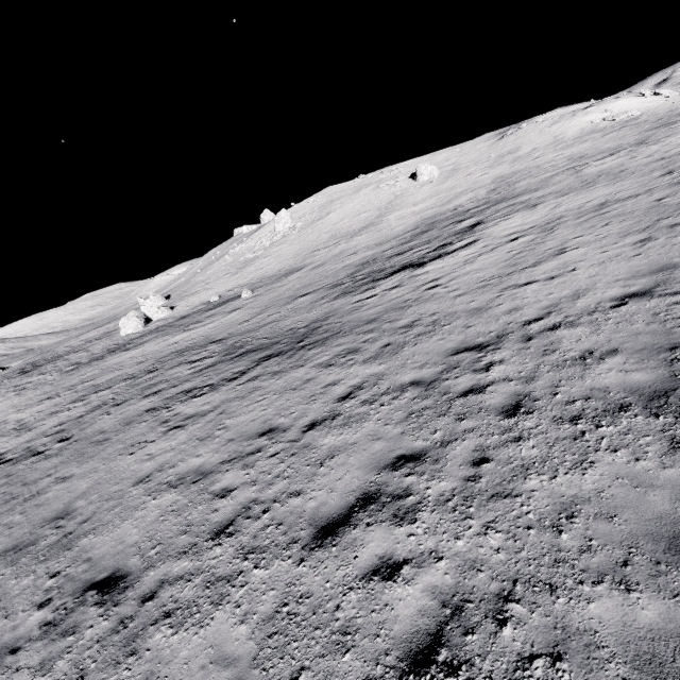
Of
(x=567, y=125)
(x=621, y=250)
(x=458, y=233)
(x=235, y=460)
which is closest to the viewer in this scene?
(x=235, y=460)

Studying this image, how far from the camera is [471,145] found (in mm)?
58406

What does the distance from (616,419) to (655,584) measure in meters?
2.60

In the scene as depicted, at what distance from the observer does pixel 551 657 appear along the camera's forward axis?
3217 mm

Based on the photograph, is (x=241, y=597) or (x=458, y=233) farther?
(x=458, y=233)

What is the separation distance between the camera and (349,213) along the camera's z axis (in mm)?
50062

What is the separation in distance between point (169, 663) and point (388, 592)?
3.05 meters

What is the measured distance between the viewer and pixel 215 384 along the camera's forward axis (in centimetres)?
1377

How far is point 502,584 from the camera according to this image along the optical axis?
390cm

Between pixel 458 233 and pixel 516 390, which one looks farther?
pixel 458 233

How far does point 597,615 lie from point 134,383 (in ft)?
68.4

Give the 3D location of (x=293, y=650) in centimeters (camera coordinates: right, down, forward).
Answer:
(-55, 372, 407)

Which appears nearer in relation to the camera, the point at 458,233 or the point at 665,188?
the point at 665,188

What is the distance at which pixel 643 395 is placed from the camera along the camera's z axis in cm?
561

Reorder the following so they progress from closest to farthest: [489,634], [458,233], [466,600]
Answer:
[489,634] < [466,600] < [458,233]

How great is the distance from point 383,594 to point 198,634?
2663 mm

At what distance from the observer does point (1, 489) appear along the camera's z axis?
12031 millimetres

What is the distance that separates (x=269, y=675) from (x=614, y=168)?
31745mm

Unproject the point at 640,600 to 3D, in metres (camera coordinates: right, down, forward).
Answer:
(2.96, 2.57, 3.35)

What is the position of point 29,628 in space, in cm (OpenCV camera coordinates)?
(-537, 498, 588)

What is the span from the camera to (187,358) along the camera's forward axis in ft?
63.8

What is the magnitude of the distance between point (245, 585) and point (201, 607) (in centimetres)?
71

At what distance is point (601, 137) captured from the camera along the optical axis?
35656 millimetres
